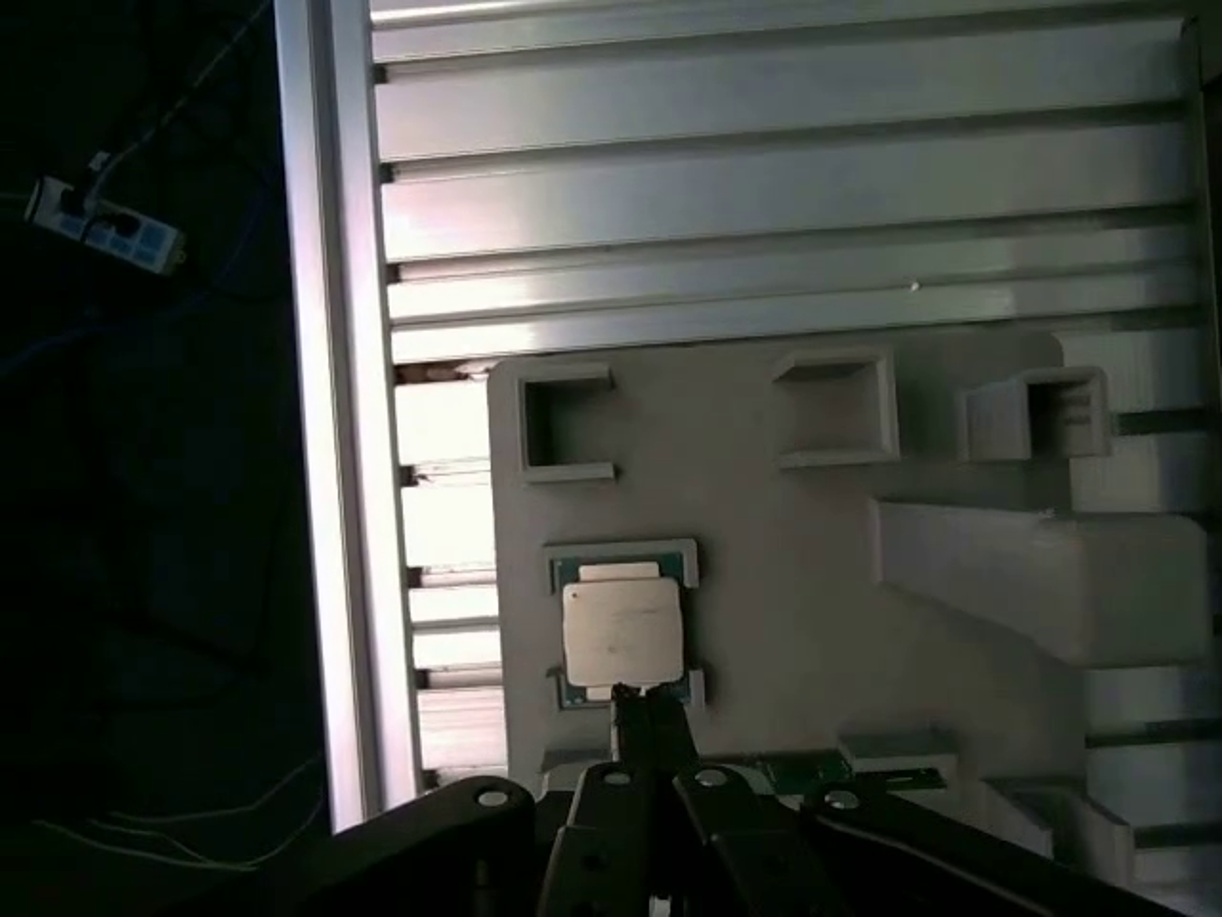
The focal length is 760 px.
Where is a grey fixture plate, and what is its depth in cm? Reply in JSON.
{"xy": [764, 575], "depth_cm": 28.5}
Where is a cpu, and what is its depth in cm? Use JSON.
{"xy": [621, 633], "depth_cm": 27.1}
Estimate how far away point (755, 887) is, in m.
0.083
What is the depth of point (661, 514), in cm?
28.6
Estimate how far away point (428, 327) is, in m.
0.296
